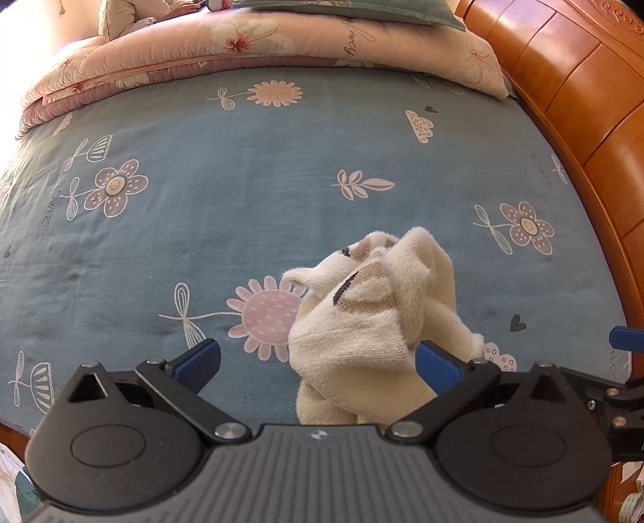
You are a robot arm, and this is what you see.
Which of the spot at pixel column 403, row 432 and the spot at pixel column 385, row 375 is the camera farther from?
the spot at pixel column 385, row 375
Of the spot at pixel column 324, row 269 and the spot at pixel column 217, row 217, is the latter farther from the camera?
yes
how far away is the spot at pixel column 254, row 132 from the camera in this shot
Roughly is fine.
about 0.63 meters
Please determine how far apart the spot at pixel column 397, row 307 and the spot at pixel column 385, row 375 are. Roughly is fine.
about 0.08 meters
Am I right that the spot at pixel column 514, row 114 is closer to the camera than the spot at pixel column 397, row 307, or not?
no
